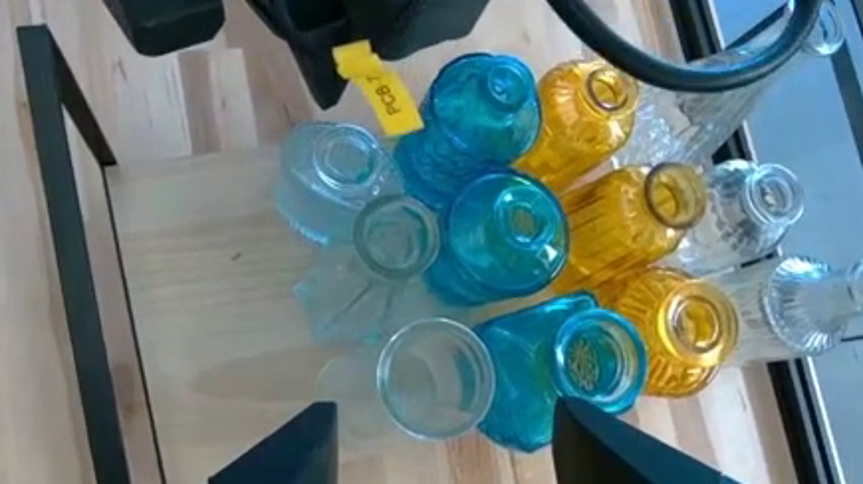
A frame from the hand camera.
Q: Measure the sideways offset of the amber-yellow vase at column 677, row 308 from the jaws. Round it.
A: Should be 14 centimeters to the right.
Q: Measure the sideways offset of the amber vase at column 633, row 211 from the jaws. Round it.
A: Should be 12 centimeters to the right.
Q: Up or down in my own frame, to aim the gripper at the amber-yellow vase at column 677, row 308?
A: Shift down.
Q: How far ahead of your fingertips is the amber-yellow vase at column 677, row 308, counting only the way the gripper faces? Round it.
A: That'd be 22 centimeters.
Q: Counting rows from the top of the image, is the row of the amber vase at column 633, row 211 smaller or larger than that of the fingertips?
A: The row number is smaller for the amber vase at column 633, row 211.
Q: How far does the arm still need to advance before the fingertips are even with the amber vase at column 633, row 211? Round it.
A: Approximately 23 centimeters.
